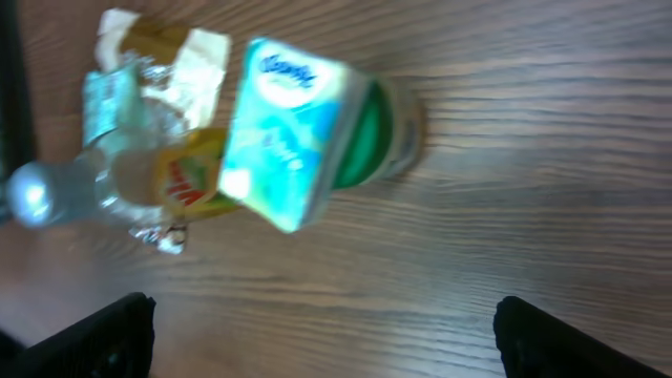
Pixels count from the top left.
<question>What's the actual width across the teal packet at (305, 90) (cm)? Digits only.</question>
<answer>5.3</answer>
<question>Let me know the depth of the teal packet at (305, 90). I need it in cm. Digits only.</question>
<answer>13.5</answer>
